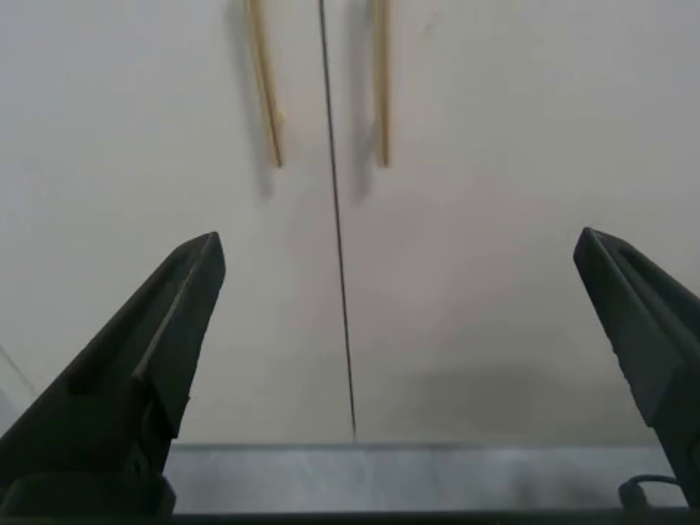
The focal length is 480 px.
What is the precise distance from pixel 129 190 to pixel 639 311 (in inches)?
15.74

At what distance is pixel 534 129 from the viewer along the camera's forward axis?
1.195 feet

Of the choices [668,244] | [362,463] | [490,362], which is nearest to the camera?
[668,244]

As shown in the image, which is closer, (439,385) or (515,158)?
(515,158)

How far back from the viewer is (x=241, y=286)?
47.9cm

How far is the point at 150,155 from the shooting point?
0.381 metres

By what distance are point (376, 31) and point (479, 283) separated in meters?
0.267

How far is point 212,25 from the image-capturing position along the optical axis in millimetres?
316

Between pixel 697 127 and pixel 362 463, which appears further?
pixel 362 463

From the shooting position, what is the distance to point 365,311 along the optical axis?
50.5 cm

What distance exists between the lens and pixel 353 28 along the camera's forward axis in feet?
1.037

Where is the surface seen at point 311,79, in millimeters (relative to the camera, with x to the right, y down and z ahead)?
(-27, -131, 340)

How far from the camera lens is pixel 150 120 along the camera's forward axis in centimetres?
36.2

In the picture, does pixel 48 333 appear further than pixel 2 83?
Yes

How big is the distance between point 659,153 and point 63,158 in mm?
483

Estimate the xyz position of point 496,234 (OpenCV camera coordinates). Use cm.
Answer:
(13.7, -2.6, 43.5)

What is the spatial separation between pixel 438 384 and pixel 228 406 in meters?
0.277

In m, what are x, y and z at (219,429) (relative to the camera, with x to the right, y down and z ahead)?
(-0.182, 0.234, 0.667)

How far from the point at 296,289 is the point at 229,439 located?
334 millimetres

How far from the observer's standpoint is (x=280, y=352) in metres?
0.550

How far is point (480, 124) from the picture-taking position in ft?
1.186

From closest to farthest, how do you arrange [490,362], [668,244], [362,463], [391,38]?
[391,38] → [668,244] → [490,362] → [362,463]
